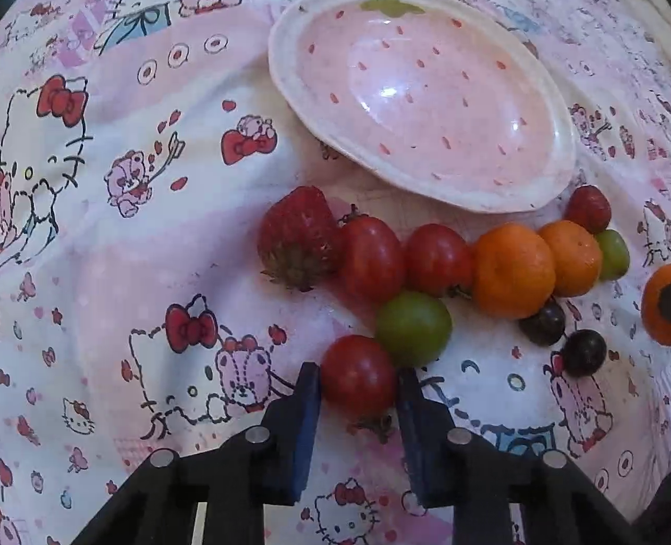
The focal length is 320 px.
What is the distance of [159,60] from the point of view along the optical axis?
13.8cm

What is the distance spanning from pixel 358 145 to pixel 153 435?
156 mm

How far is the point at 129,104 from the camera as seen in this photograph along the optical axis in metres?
0.136

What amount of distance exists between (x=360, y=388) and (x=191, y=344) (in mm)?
68

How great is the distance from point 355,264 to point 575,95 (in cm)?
24.5

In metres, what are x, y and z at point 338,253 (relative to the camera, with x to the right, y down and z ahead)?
(0.001, -0.007, 0.121)

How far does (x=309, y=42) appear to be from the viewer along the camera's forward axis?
0.155m

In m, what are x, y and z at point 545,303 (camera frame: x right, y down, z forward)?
(0.102, 0.014, 0.132)

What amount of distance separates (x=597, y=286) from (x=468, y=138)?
12.4 cm

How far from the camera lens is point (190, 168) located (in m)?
0.132

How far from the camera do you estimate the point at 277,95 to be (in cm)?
14.5

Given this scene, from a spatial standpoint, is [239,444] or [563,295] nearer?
[239,444]

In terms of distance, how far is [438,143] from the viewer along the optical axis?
0.542 feet

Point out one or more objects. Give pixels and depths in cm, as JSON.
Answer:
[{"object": "big strawberry", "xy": [299, 235], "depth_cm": 11.4}, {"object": "pink strawberry-print plate", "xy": [296, 84], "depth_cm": 13.6}, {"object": "green grape", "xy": [414, 327], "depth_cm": 11.8}, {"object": "red cherry tomato", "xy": [358, 375], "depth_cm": 10.4}, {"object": "Hello Kitty cloth", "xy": [94, 272], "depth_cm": 10.6}]

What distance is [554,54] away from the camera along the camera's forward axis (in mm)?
184

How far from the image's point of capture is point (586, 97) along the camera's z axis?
0.582 ft

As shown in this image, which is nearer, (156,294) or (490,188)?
(156,294)

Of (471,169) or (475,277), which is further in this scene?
(471,169)
